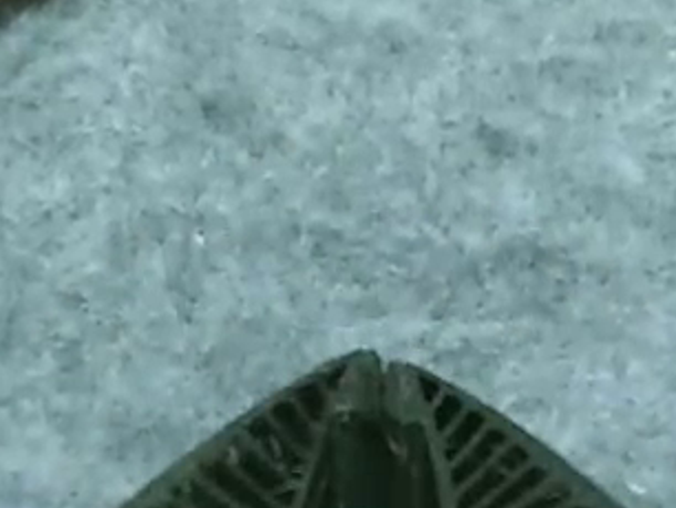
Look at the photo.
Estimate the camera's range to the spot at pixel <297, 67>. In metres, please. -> 0.144 meters.
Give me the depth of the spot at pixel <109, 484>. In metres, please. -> 0.142 meters.
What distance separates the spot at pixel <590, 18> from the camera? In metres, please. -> 0.138 meters.
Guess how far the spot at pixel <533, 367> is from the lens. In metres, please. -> 0.135 meters.
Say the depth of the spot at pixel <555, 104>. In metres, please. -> 0.137 meters.
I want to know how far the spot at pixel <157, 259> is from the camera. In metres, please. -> 0.144 meters.
